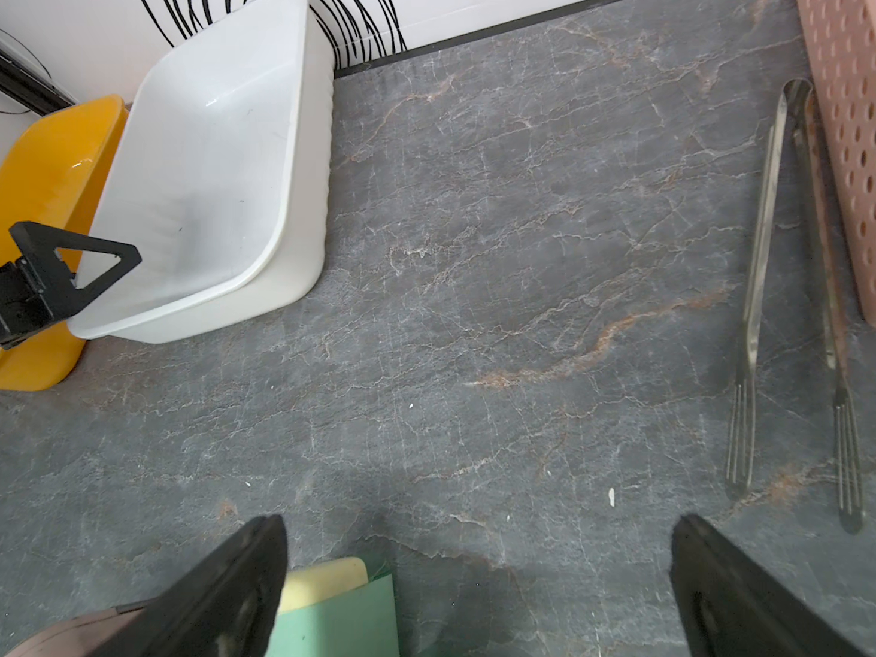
What planar nudge makes the fingers point straight at the green sharpener at pixel x=335, y=614? No need to be exact. Spell it out. -> left by seven centimetres, then down by twelve centimetres
How far must I push the gripper forward so the fingertips line up with the green sharpener at pixel x=335, y=614? No need to be exact. Spell it out. -> five centimetres
